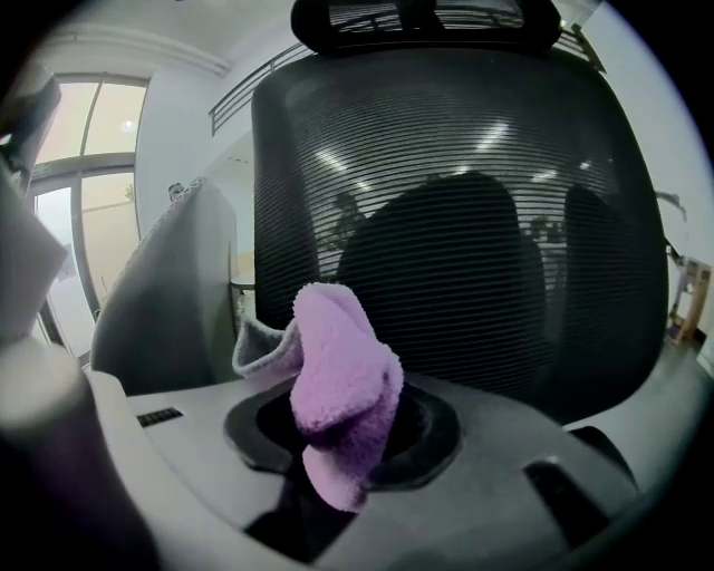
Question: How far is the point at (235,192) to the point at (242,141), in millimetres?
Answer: 1154 millimetres.

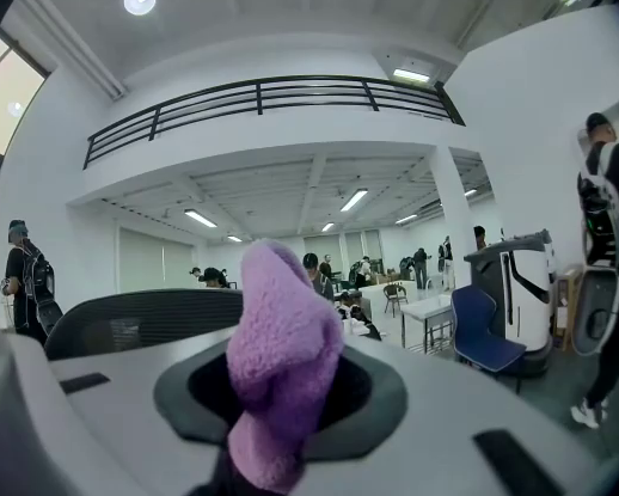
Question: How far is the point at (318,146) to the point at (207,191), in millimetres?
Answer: 1923 millimetres.

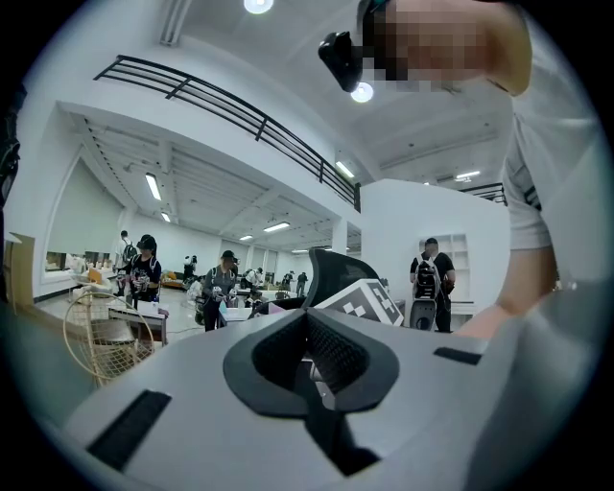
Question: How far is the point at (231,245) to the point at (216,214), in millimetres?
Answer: 1808 millimetres.

